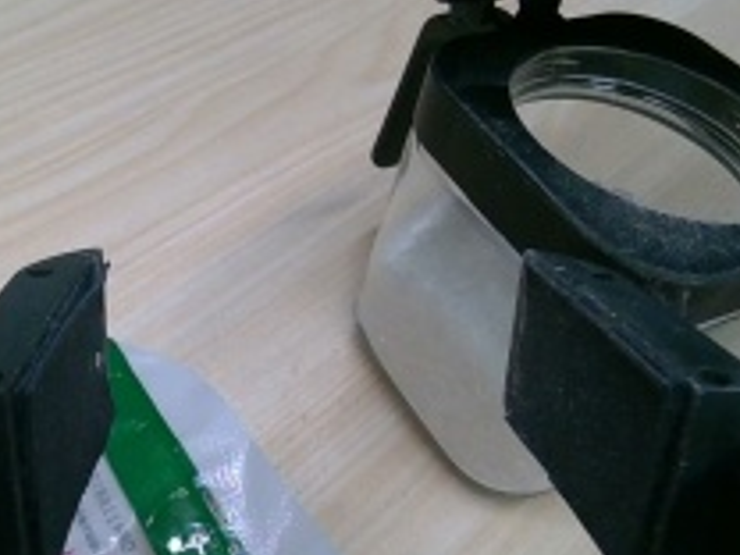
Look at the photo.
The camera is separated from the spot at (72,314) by 8.4 cm.
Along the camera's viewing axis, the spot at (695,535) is 7.2 cm out.
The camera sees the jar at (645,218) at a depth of 13.8 cm.
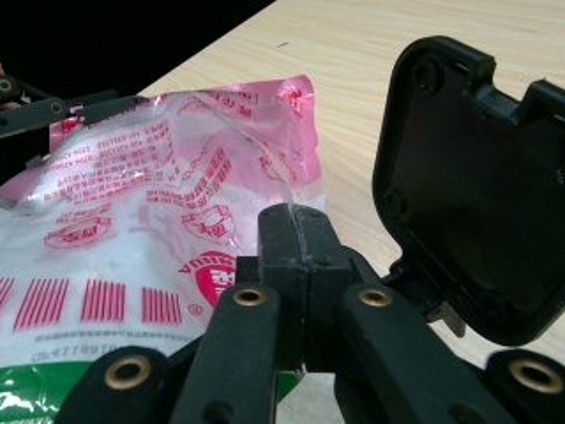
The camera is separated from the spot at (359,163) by 30.6 cm.
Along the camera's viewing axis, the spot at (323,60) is 41.6 cm out.
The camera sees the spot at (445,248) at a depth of 12.9 cm.
